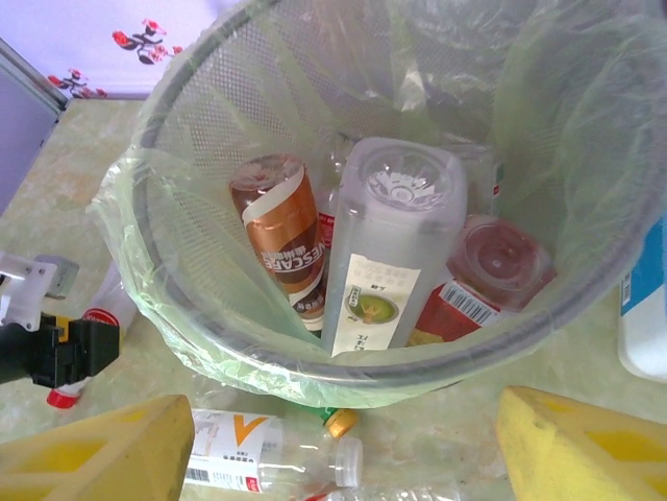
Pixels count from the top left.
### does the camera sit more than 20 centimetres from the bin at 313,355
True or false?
false

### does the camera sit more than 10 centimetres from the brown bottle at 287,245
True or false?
true

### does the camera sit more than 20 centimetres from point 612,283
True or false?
false

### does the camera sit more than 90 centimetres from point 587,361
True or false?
false

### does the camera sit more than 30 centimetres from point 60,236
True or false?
true

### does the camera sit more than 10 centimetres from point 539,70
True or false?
true

